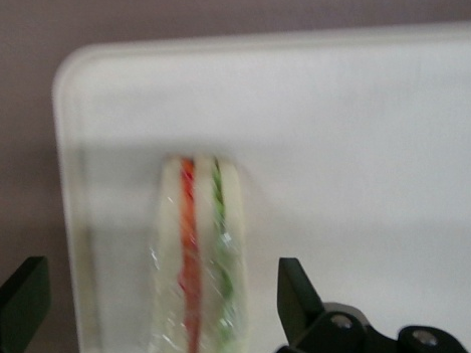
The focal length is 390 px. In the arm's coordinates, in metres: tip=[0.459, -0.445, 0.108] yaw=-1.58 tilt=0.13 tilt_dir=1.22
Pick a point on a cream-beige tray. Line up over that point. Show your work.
Cream-beige tray: pixel (375, 143)
Going straight down, the gripper lands at: (190, 208)
Error right in the picture ≈ 0.116 m
Error up in the picture ≈ 0.037 m
Picture right, in the arm's axes = (cos(yaw), sin(yaw)) = (cos(-1.58), sin(-1.58)) = (-0.009, -1.000)
Picture up, in the arm's axes = (-sin(yaw), cos(yaw)) = (1.000, -0.009)
Move = error right × picture right + error up × picture up = 0.116 × (-0.009, -1.000) + 0.037 × (1.000, -0.009) = (0.036, -0.116) m
Target = tip + move = (0.459, -0.445) + (0.036, -0.116) = (0.495, -0.561) m
Length of the move = √(0.036² + (-0.116)²) = 0.121 m
Lined up already (within 0.02 m)? 0.121 ≥ 0.02, so no
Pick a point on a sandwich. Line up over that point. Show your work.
Sandwich: pixel (198, 274)
Going straight down, the gripper lands at: (190, 208)
Error right in the picture ≈ 0.006 m
Error up in the picture ≈ -0.036 m
Picture right, in the arm's axes = (cos(yaw), sin(yaw)) = (cos(-1.58), sin(-1.58)) = (-0.009, -1.000)
Picture up, in the arm's axes = (-sin(yaw), cos(yaw)) = (1.000, -0.009)
Move = error right × picture right + error up × picture up = 0.006 × (-0.009, -1.000) + (-0.036) × (1.000, -0.009) = (-0.036, -0.006) m
Target = tip + move = (0.459, -0.445) + (-0.036, -0.006) = (0.423, -0.451) m
Length of the move = √((-0.036)² + (-0.006)²) = 0.036 m
Lined up already (within 0.02 m)? 0.036 ≥ 0.02, so no
